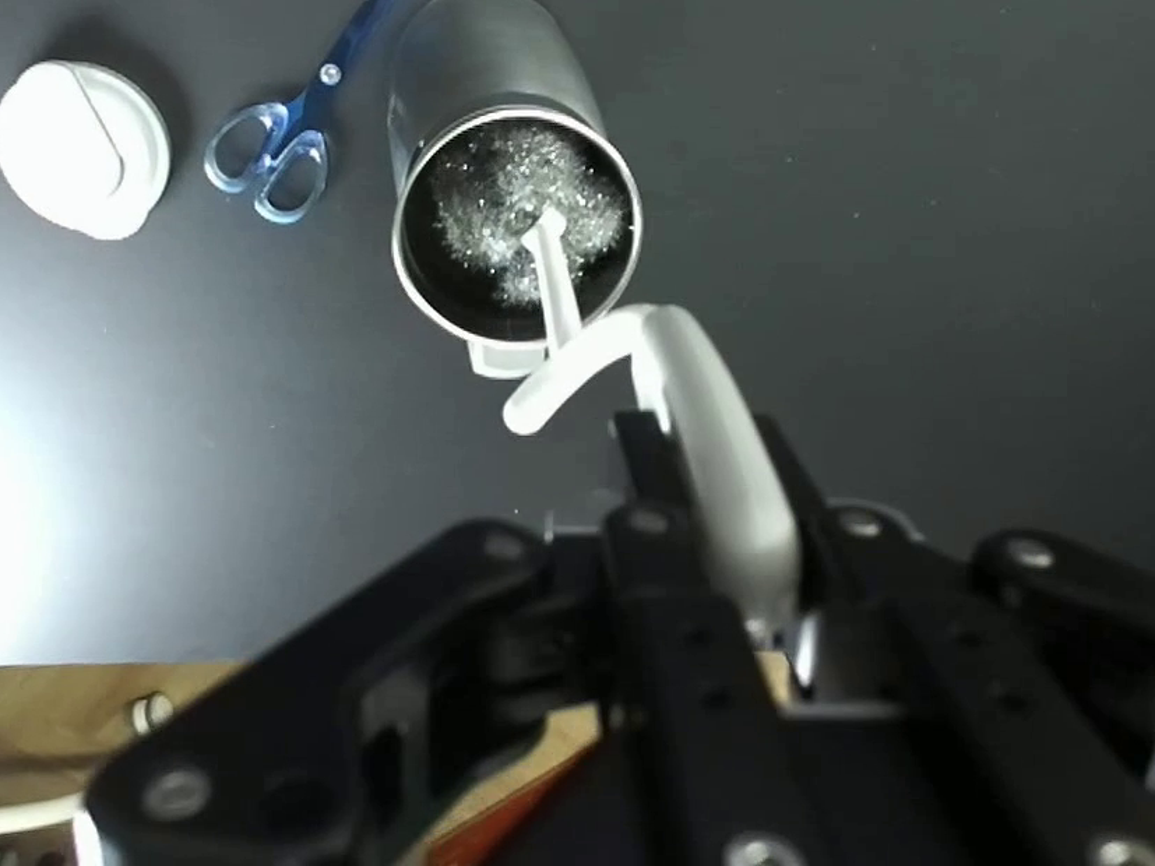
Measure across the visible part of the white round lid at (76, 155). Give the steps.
Physical size ≈ 8.7 cm
Edges: (46, 216), (117, 74)
Size in pixels = √((117 - 46)² + (216 - 74)²) = 159 px
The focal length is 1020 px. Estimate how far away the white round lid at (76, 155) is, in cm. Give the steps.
Depth = focal length · physical size / size in pixels = 1020 · 8.7 / 159 = 55.8 cm
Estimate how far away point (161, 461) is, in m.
0.647
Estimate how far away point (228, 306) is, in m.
0.599
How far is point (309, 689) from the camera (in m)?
0.096
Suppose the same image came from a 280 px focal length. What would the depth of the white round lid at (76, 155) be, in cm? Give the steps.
Depth = focal length · physical size / size in pixels = 280 · 8.7 / 159 = 15.3 cm
